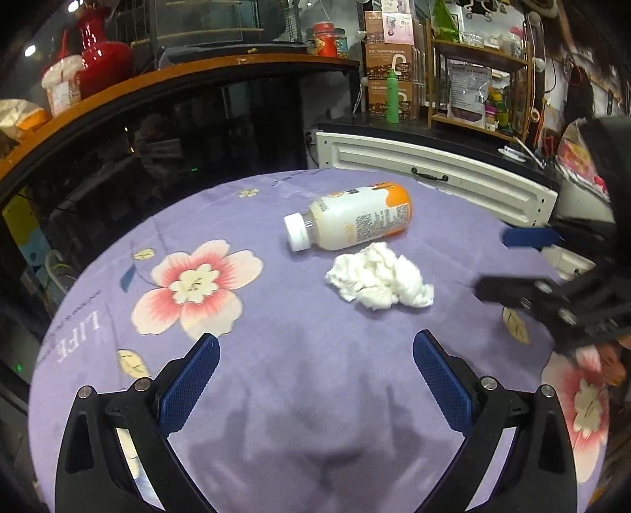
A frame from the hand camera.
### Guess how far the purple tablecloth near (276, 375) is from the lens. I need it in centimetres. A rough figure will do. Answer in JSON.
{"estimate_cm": 17}

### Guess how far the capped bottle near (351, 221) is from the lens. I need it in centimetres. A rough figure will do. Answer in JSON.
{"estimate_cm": 24}

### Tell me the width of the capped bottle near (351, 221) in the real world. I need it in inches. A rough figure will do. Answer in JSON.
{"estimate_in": 2}

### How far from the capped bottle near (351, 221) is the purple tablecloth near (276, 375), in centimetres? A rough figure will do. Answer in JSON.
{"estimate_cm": 16}

